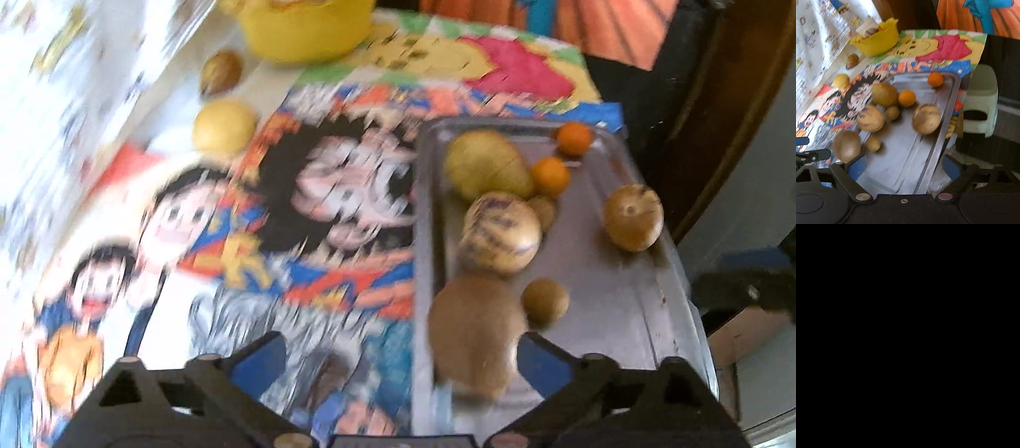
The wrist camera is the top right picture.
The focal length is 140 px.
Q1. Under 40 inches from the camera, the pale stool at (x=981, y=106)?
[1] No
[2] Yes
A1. [2]

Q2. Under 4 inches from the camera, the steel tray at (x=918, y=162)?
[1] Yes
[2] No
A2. [2]

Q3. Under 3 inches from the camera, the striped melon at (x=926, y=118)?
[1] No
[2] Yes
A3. [1]

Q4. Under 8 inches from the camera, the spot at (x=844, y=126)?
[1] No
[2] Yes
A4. [1]

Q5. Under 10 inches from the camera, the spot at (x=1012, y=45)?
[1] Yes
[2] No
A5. [2]

